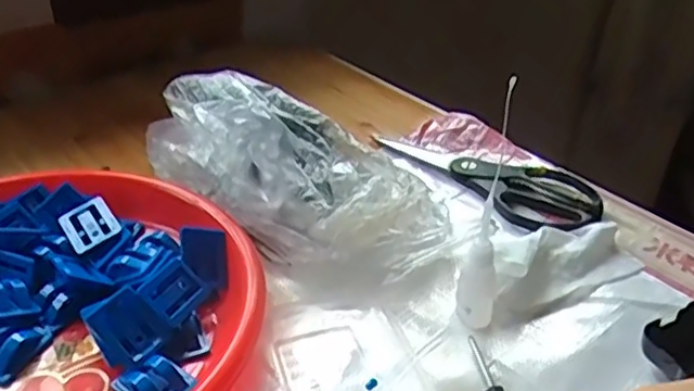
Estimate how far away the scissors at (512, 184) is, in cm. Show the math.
Opposite edges: (389, 150), (592, 187)
True size across the view ≈ 18.6 cm
Size in the image = √((592 − 389)² + (187 − 150)²) = 206 px
Focal length ≈ 700 px
Distance from the camera = focal length × true size / size in the image = 700 × 18.6 / 206 = 63.2 cm
